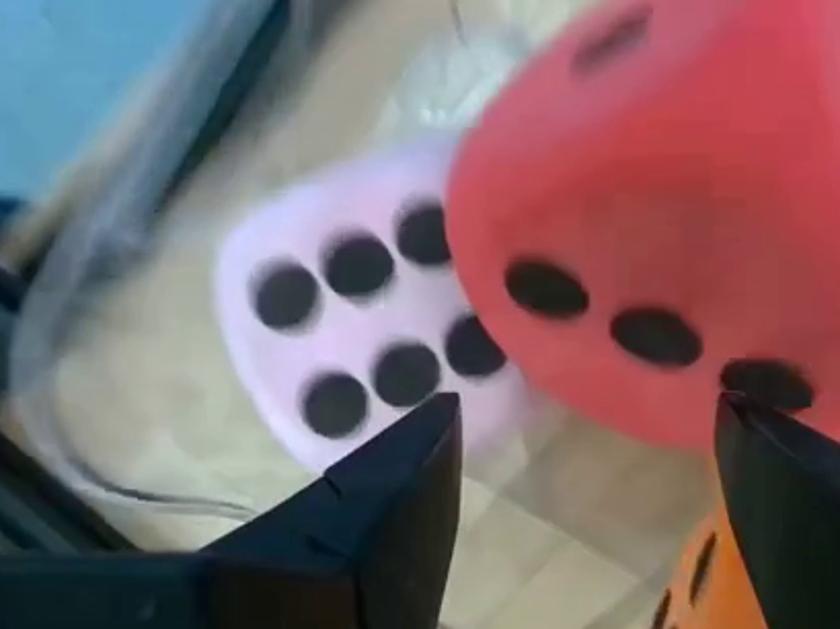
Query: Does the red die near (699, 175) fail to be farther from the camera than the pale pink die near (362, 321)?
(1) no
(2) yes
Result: (2)
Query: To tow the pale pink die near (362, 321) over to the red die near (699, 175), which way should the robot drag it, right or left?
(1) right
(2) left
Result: (1)
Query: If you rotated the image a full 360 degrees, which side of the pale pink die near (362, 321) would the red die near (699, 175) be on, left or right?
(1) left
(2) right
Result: (2)
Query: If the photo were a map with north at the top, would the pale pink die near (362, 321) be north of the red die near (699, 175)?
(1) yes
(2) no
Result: (2)
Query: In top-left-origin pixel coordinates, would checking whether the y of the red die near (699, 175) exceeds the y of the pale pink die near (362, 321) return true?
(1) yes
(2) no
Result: (2)
